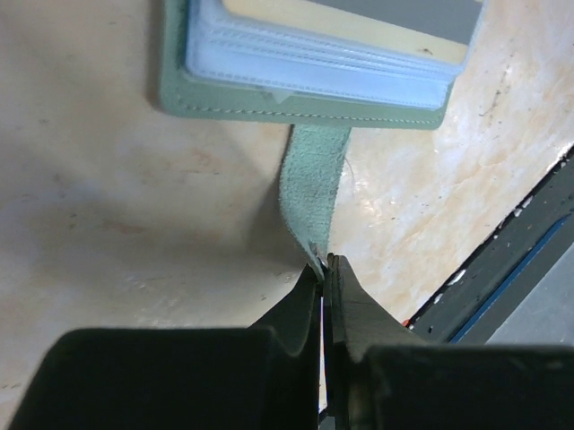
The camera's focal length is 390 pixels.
* **the spot at pixel (211, 268) camera distance (inches):** 5.1
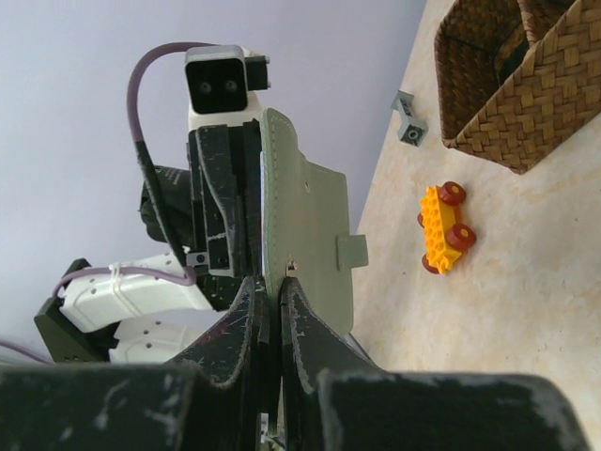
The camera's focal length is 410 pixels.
* **the spot at pixel (544, 205) camera distance (inches):** 13.5
